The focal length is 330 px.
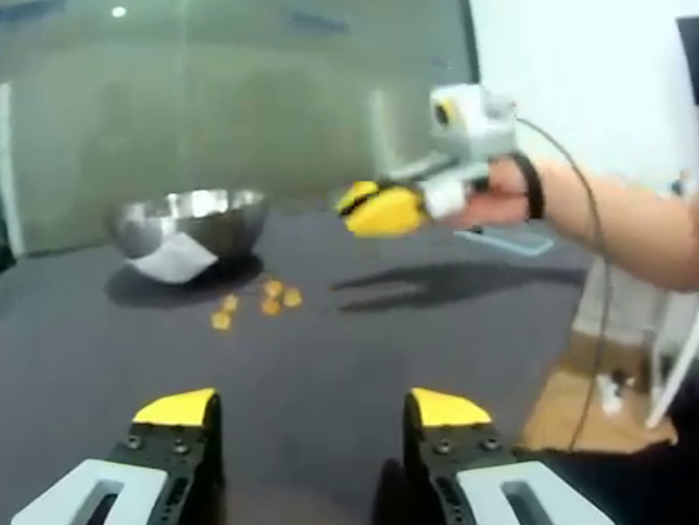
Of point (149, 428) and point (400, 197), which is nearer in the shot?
point (149, 428)

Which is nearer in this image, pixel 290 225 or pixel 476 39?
pixel 290 225

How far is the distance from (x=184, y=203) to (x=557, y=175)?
46.9cm

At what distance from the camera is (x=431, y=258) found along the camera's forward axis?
0.413 metres

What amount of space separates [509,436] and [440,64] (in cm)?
140.5

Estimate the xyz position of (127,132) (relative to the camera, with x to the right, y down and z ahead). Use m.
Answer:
(-0.453, -0.264, 0.529)

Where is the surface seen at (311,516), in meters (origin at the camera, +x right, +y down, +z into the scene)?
(-0.013, 0.109, 0.111)

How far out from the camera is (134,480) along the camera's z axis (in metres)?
0.047

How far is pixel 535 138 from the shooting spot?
1337mm

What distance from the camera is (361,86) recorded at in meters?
0.918

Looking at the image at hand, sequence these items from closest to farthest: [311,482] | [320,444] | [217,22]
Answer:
1. [311,482]
2. [320,444]
3. [217,22]

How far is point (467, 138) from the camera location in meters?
0.258

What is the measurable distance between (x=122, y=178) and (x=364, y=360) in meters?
0.625

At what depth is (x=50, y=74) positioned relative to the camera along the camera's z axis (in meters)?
0.364

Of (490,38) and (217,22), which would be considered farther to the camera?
(490,38)

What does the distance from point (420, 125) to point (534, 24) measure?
927 millimetres

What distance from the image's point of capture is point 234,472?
130 mm

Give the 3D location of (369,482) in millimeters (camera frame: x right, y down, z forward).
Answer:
(12, 102, 130)

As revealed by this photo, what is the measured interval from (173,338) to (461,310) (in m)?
0.248

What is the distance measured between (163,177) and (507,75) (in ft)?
5.231

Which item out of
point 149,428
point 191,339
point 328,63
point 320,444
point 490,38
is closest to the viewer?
point 149,428

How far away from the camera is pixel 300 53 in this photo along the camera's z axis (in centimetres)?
75.2

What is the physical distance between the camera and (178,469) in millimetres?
57
